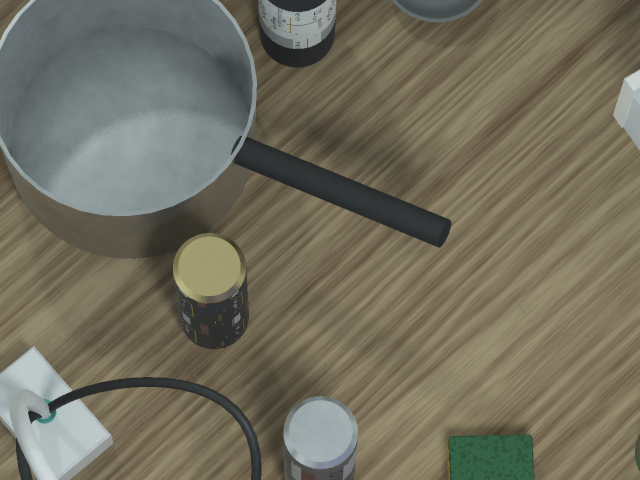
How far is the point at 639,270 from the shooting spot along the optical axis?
2144mm

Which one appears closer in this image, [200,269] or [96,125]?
[200,269]

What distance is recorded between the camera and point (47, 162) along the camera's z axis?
2162 millimetres

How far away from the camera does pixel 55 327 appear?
2.126 meters

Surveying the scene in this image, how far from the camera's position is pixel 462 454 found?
2.062m

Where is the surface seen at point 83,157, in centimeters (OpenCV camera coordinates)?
(-18.4, -6.4, 216.4)

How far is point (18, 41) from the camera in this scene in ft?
6.914

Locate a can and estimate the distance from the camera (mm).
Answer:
[211, 290], 1996 mm

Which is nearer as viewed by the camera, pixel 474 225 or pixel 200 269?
pixel 200 269

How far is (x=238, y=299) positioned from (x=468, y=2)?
0.340 m

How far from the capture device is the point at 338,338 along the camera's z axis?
2125 millimetres

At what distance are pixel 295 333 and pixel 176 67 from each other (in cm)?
23.6

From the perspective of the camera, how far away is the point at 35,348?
2.091m

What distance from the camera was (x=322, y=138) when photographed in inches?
85.60

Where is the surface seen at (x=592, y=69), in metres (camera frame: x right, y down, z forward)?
(0.215, -0.135, 2.194)

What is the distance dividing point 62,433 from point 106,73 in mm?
299

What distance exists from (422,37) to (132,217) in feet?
1.012
